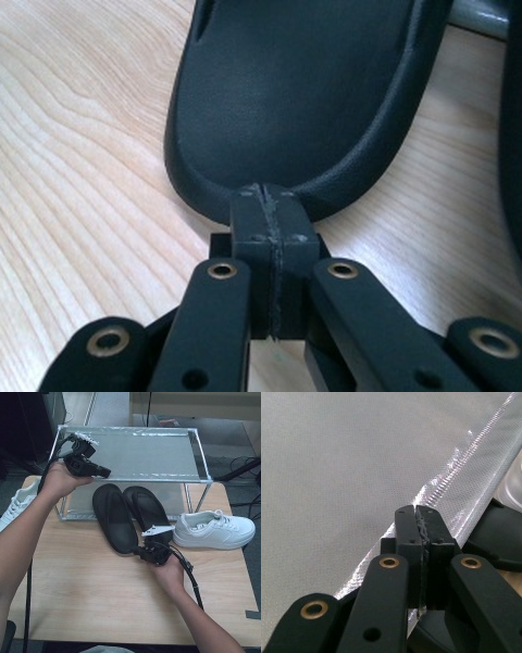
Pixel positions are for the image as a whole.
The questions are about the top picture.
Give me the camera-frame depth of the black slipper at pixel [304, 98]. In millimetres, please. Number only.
122
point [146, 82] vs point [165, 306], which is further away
point [146, 82]
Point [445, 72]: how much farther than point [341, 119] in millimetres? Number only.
43
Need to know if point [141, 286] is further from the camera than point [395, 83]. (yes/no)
Yes.
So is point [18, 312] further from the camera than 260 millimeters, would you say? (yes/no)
No.
